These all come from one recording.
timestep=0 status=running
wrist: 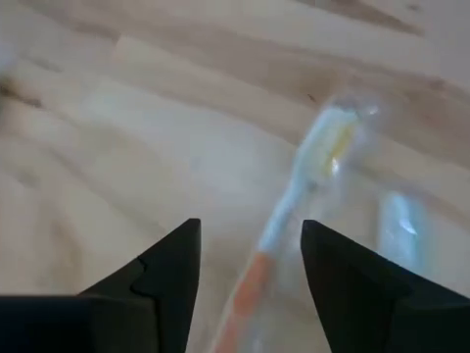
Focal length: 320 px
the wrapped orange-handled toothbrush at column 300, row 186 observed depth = 134 millimeters
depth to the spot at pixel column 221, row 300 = 130 millimeters
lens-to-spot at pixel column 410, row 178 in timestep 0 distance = 129 millimeters
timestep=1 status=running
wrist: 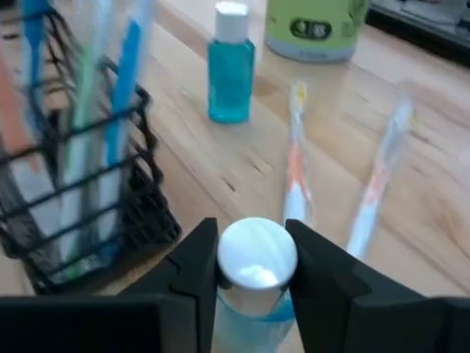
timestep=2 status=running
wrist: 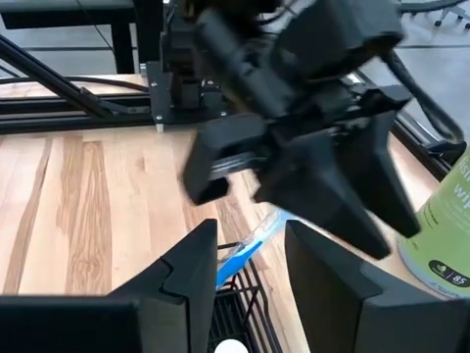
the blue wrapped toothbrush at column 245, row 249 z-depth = 254 millimeters
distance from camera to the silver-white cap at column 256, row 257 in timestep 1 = 85 millimeters
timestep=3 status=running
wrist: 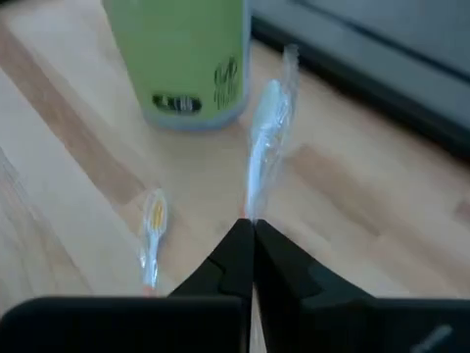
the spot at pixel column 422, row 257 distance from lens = 220 millimeters
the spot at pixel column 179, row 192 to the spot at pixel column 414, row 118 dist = 205 millimeters
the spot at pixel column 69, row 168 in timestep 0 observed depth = 148 millimeters
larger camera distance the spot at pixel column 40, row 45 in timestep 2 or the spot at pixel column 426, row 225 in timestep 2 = the spot at pixel column 40, row 45 in timestep 2
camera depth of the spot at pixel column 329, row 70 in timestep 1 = 341 millimeters
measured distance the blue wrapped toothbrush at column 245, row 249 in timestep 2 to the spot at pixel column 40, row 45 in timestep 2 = 2978 millimeters
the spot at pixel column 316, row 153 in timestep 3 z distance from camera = 270 millimeters
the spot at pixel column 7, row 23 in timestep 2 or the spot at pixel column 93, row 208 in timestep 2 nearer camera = the spot at pixel column 93, row 208 in timestep 2
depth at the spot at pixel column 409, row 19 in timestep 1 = 394 millimeters
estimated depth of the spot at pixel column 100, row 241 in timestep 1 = 154 millimeters
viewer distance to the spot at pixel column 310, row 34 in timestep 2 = 179 millimeters
